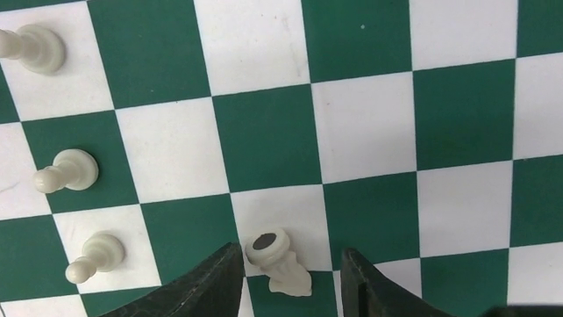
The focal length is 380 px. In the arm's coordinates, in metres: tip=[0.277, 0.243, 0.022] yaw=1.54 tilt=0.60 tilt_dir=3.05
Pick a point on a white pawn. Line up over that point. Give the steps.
White pawn: at (31, 46)
Going straight down, the gripper lands at: (289, 254)
Gap right in the picture ~ -0.084 m
Gap up in the picture ~ 0.077 m
Picture right, in the arm's axes = (cos(yaw), sin(yaw)) = (cos(1.54), sin(1.54)) = (0.031, 1.000)
Picture up, in the arm's axes = (-sin(yaw), cos(yaw)) = (-1.000, 0.031)
Move = gap right * picture right + gap up * picture up = -0.084 * (0.031, 1.000) + 0.077 * (-1.000, 0.031) = (-0.080, -0.082) m
New position = tip + move = (0.277, 0.243) + (-0.080, -0.082) = (0.197, 0.161) m
Distance to move = sqrt((-0.080)**2 + (-0.082)**2) = 0.115 m
Lined up before moving (within 0.02 m)? 0.115 >= 0.02, so no
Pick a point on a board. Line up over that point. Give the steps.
Board: at (444, 133)
Going straight down, the gripper lands at: (289, 254)
Gap right in the picture ~ 0.060 m
Gap up in the picture ~ 0.046 m
Picture right, in the arm's axes = (cos(yaw), sin(yaw)) = (cos(1.54), sin(1.54)) = (0.031, 1.000)
Picture up, in the arm's axes = (-sin(yaw), cos(yaw)) = (-1.000, 0.031)
Move = gap right * picture right + gap up * picture up = 0.060 * (0.031, 1.000) + 0.046 * (-1.000, 0.031) = (-0.044, 0.061) m
New position = tip + move = (0.277, 0.243) + (-0.044, 0.061) = (0.233, 0.304) m
Distance to move = sqrt((-0.044)**2 + 0.061**2) = 0.075 m
Lined up before moving (within 0.02 m)? 0.075 >= 0.02, so no
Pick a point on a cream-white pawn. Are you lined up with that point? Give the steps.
Cream-white pawn: at (72, 173)
Going straight down, the gripper lands at: (289, 254)
Gap right in the picture ~ -0.079 m
Gap up in the picture ~ 0.035 m
Picture right, in the arm's axes = (cos(yaw), sin(yaw)) = (cos(1.54), sin(1.54)) = (0.031, 1.000)
Picture up, in the arm's axes = (-sin(yaw), cos(yaw)) = (-1.000, 0.031)
Move = gap right * picture right + gap up * picture up = -0.079 * (0.031, 1.000) + 0.035 * (-1.000, 0.031) = (-0.037, -0.078) m
New position = tip + move = (0.277, 0.243) + (-0.037, -0.078) = (0.240, 0.165) m
Distance to move = sqrt((-0.037)**2 + (-0.078)**2) = 0.086 m
Lined up (within 0.02 m)? 0.086 >= 0.02, so no
